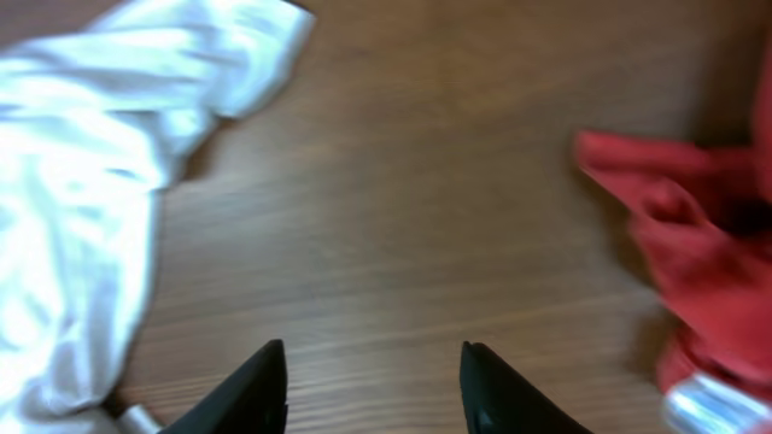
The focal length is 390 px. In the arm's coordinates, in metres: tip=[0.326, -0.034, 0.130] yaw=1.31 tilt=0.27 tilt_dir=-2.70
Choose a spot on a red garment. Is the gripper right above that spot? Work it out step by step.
Red garment: pixel (692, 191)
Where the gripper would land: (425, 221)
Gap right in the picture ~ 0.135 m
Gap up in the picture ~ 0.025 m
Picture right, in the arm's axes = (cos(yaw), sin(yaw)) = (cos(1.31), sin(1.31)) = (0.258, 0.966)
Picture up, in the arm's axes = (-sin(yaw), cos(yaw)) = (-0.966, 0.258)
Move = gap right * picture right + gap up * picture up = 0.135 * (0.258, 0.966) + 0.025 * (-0.966, 0.258) = (0.011, 0.137) m
Target = tip + move = (0.326, -0.034) + (0.011, 0.137) = (0.337, 0.103) m
Length of the move = sqrt(0.011**2 + 0.137**2) = 0.137 m
Lined up (within 0.02 m)? 0.137 >= 0.02, so no
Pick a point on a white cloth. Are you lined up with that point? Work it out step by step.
White cloth: pixel (118, 91)
Where the gripper would land: (425, 221)
Gap right in the picture ~ -0.194 m
Gap up in the picture ~ 0.076 m
Picture right, in the arm's axes = (cos(yaw), sin(yaw)) = (cos(1.31), sin(1.31)) = (0.258, 0.966)
Picture up, in the arm's axes = (-sin(yaw), cos(yaw)) = (-0.966, 0.258)
Move = gap right * picture right + gap up * picture up = -0.194 * (0.258, 0.966) + 0.076 * (-0.966, 0.258) = (-0.123, -0.168) m
Target = tip + move = (0.326, -0.034) + (-0.123, -0.168) = (0.203, -0.202) m
Length of the move = sqrt((-0.123)**2 + (-0.168)**2) = 0.208 m
Lined up (within 0.02 m)? 0.208 >= 0.02, so no
